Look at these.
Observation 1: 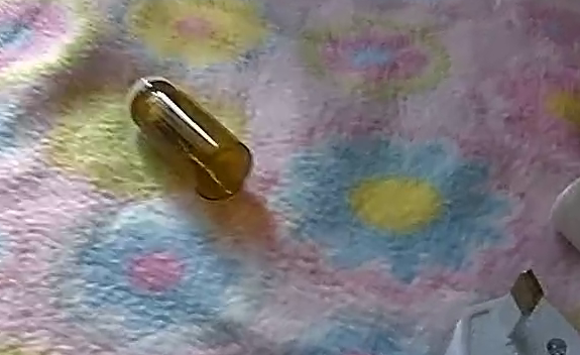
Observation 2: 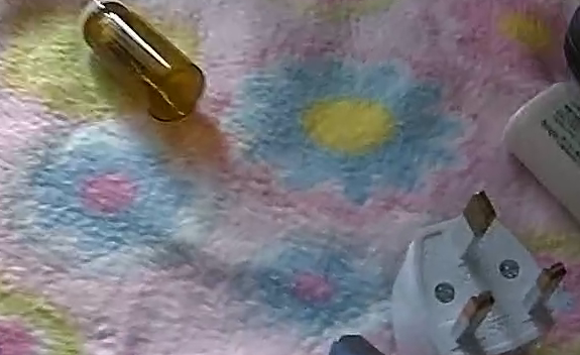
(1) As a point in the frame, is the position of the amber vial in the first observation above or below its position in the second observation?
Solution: Below.
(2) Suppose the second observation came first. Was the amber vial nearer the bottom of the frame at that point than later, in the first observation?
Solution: No.
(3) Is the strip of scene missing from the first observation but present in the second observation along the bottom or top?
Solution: Bottom.
